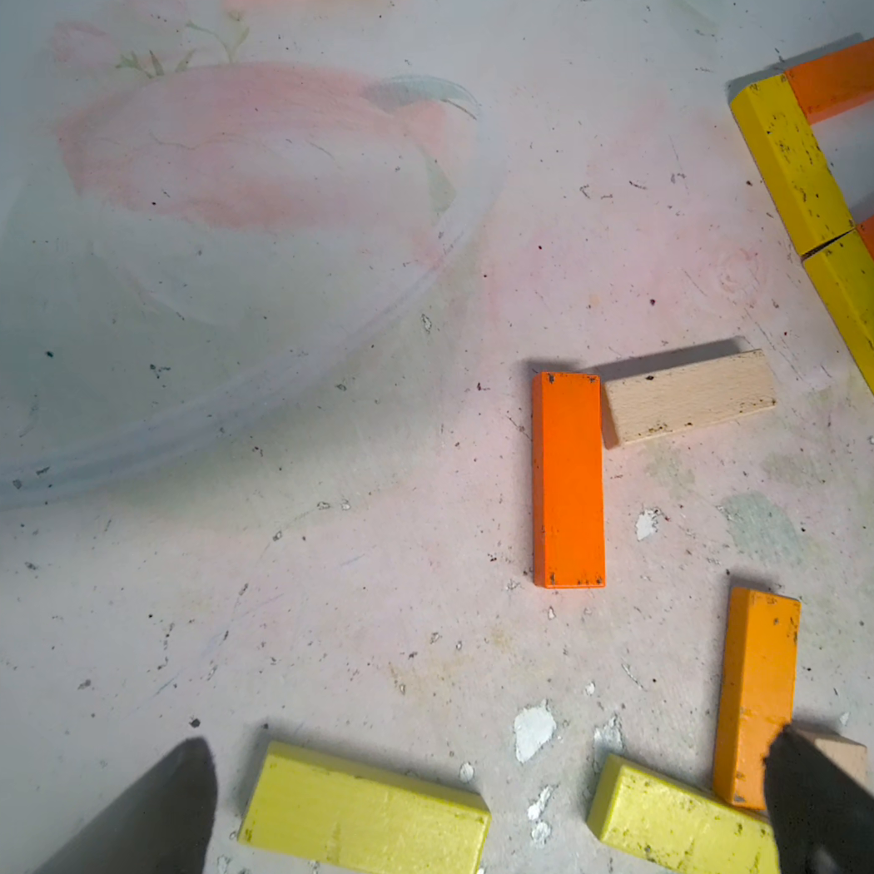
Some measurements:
Are the jaws nearer the yellow block seen at 343,813 or the orange wooden plank seen at 765,618?

The yellow block

